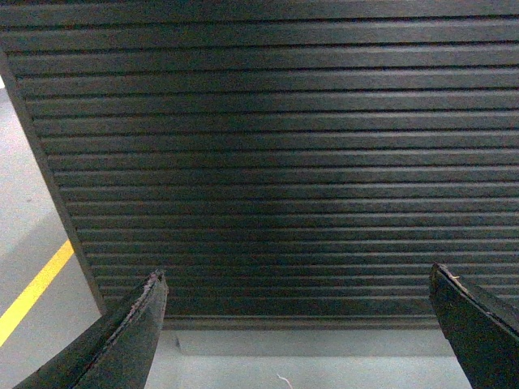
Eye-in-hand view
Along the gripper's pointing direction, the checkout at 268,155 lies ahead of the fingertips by 28cm.
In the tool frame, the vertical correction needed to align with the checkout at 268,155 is 8cm down.
